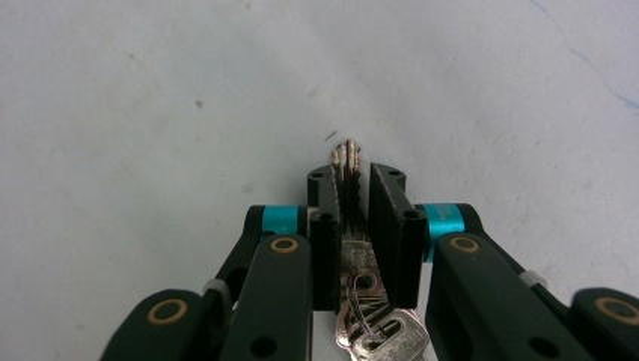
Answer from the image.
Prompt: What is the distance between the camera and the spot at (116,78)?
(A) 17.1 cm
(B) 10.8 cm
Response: B

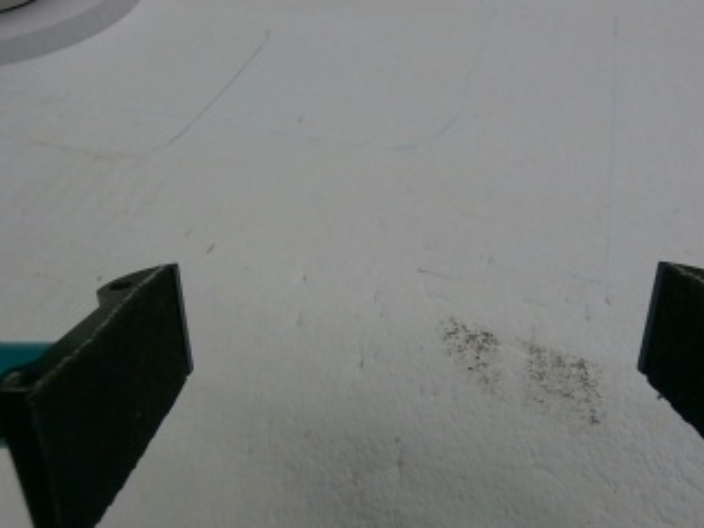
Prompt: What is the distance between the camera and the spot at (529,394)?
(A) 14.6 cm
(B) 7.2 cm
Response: A

